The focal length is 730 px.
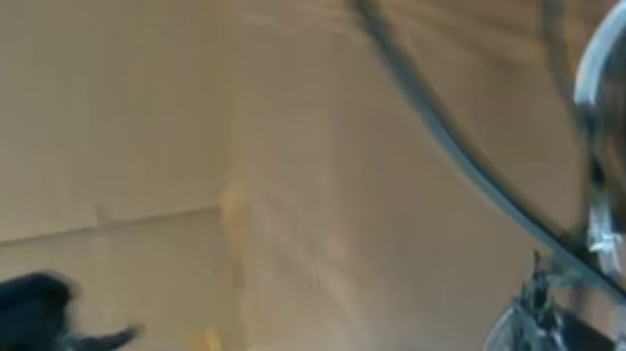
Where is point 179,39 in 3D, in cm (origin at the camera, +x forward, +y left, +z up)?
(88.3, 16.7, 16.9)

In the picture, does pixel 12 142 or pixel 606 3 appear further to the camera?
pixel 12 142

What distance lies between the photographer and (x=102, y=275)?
3.052 feet

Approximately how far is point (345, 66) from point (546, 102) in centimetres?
22.4

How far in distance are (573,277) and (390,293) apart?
7.95 inches

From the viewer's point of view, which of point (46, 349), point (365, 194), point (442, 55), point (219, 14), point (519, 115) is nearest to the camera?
point (46, 349)

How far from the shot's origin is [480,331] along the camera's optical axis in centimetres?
42.0

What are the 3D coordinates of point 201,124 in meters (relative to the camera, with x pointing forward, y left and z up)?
(0.922, 0.144, 0.065)

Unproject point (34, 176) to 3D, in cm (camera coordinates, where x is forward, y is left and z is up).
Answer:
(86.6, 34.1, -0.2)

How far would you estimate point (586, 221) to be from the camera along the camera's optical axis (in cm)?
32.0

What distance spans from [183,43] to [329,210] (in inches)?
14.68

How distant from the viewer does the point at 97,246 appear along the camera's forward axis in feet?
3.01

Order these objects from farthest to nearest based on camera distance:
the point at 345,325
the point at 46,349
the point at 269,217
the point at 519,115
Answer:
1. the point at 269,217
2. the point at 345,325
3. the point at 519,115
4. the point at 46,349

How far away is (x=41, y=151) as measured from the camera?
86.1cm

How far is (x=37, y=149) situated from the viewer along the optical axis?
858 millimetres

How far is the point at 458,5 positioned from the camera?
38.2 centimetres

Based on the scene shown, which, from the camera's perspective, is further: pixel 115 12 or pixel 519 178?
pixel 115 12

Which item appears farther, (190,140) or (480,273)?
(190,140)

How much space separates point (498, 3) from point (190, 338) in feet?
2.50

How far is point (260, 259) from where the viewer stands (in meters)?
0.88

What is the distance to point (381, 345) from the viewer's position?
0.56m

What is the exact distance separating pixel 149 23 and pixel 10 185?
10.26 inches

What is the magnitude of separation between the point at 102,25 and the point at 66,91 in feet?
0.30
